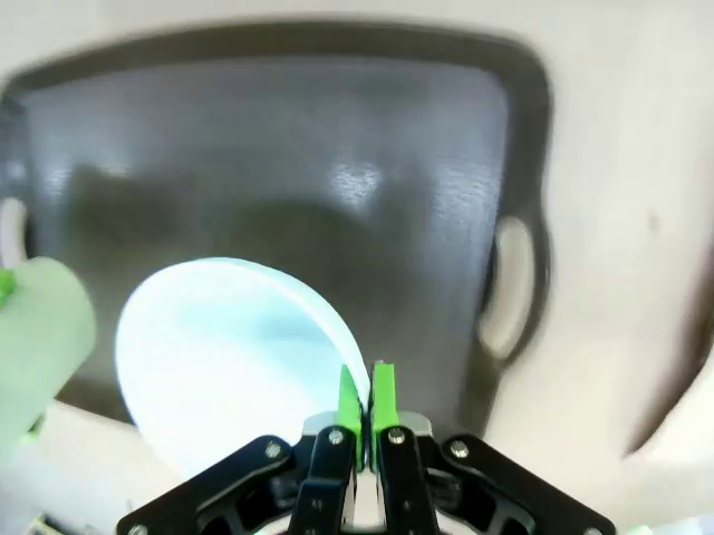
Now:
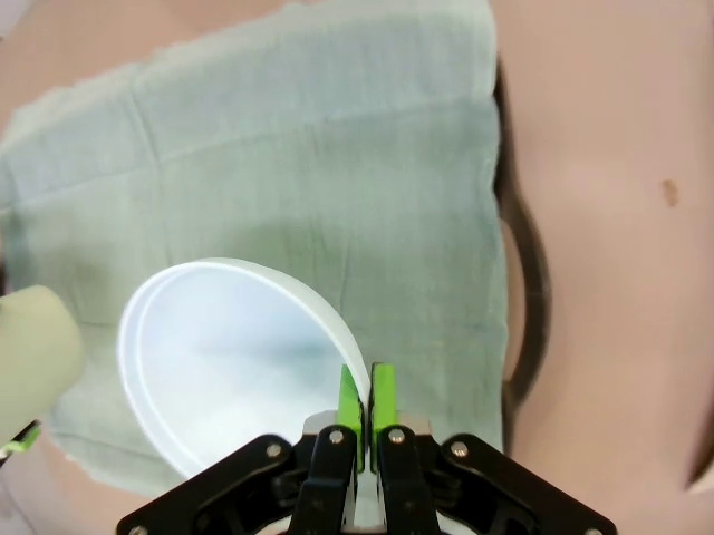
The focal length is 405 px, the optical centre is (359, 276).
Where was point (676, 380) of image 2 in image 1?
[629, 373]
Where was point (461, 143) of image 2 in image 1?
[495, 149]
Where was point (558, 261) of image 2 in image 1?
[553, 261]
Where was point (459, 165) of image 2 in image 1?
[489, 168]
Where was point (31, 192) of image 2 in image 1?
[34, 121]
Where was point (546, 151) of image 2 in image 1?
[561, 168]
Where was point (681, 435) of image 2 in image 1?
[626, 419]
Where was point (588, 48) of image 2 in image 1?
[614, 88]
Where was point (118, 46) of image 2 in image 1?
out of view
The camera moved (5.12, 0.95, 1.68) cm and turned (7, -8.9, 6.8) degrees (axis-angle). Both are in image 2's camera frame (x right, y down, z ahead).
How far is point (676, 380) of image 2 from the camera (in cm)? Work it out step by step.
Same point in image 1: (629, 373)
Lens distortion: too large to triangulate
Depth by eye ≈ 19.5 cm
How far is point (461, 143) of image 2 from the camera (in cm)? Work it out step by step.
Same point in image 1: (495, 149)
Lens distortion: too large to triangulate
Depth by eye ≈ 18.8 cm
